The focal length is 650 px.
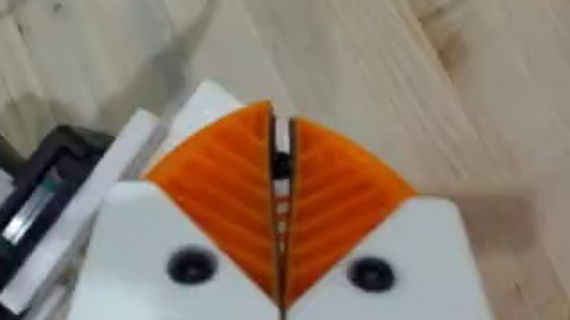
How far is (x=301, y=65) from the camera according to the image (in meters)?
0.399

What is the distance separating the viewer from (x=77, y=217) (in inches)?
7.89

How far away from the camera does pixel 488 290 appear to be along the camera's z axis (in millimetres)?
387

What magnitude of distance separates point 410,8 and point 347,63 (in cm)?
5.2

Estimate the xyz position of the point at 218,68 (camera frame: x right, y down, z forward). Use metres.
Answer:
(-0.041, -0.057, 0.401)

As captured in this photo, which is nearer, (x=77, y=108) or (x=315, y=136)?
(x=315, y=136)

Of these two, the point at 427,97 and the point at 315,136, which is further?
the point at 427,97

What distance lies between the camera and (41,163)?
19.8cm

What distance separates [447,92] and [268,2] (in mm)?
122

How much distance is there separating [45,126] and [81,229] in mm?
223

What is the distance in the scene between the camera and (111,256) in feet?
0.394

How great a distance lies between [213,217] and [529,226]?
301mm

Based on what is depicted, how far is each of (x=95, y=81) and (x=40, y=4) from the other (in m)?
0.064

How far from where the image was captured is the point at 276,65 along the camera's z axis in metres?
0.399

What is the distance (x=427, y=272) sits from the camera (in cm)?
11.9

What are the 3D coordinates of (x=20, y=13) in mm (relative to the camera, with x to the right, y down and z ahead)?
(-170, -94, 409)

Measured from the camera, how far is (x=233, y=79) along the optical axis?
400 mm

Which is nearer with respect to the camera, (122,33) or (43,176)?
(43,176)

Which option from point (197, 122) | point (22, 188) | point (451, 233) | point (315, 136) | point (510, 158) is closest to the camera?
point (451, 233)

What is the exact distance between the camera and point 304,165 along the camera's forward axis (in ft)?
0.492

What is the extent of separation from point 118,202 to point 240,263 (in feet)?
0.098

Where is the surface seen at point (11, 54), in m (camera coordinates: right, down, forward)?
(-0.174, -0.067, 0.407)

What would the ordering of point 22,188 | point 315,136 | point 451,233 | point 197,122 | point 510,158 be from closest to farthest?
point 451,233 → point 315,136 → point 22,188 → point 197,122 → point 510,158
